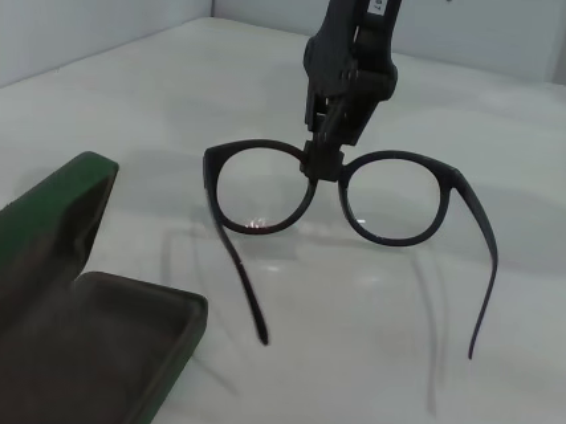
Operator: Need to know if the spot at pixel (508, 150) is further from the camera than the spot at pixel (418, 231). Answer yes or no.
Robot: yes
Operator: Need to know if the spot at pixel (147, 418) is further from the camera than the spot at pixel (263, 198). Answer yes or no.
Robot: no
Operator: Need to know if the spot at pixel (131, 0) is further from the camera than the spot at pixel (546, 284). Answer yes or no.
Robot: yes
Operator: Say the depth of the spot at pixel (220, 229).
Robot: It's about 18.3 inches away.
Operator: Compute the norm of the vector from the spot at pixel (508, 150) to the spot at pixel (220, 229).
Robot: Looks like 11.6 inches.
